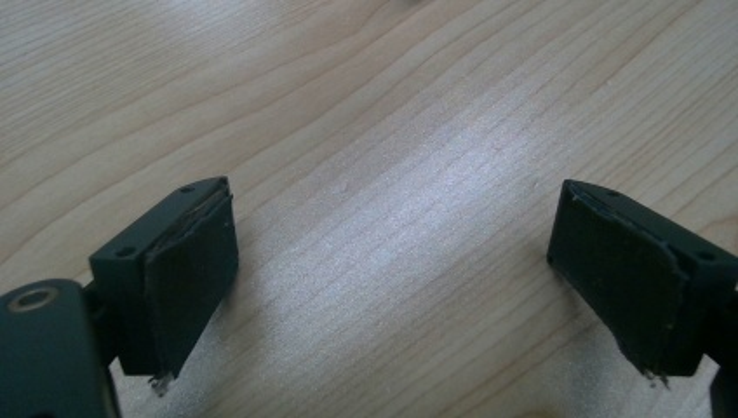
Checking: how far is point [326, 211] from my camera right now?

Somewhere near 108 mm.

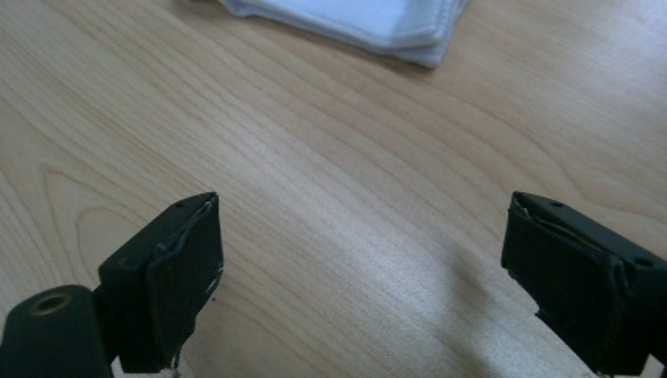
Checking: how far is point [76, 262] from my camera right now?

Somewhere near 123 mm.

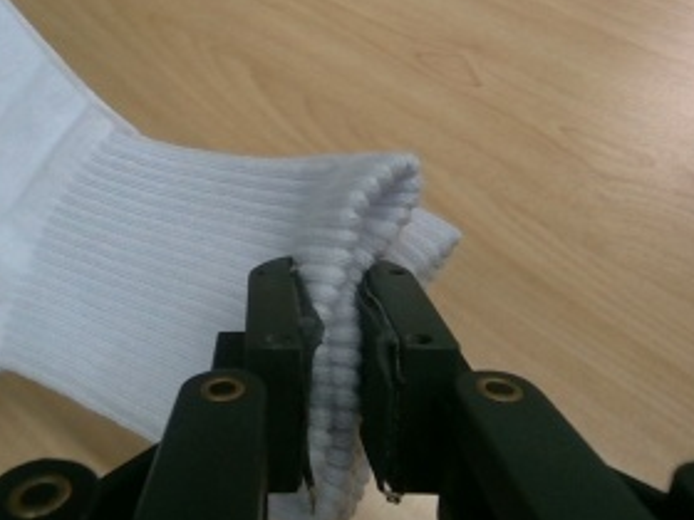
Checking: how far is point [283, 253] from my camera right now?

Somewhere near 123 mm.

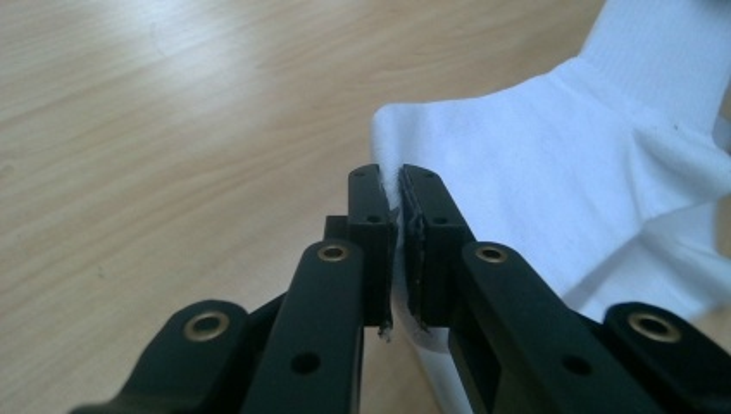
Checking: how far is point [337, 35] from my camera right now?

Somewhere near 285 mm.

